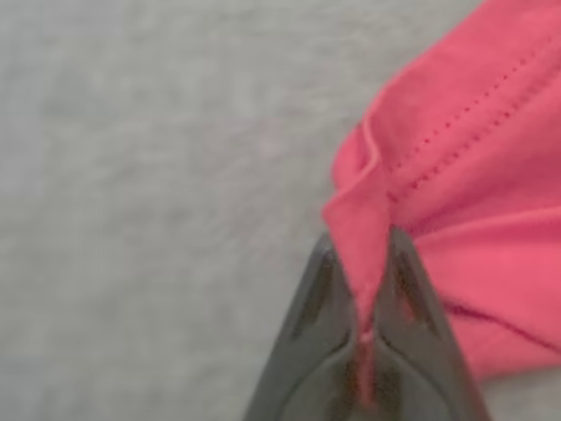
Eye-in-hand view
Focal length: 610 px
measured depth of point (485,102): 11 cm.
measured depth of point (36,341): 10 cm.
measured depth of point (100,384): 9 cm.
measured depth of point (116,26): 12 cm.
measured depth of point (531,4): 11 cm.
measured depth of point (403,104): 11 cm.
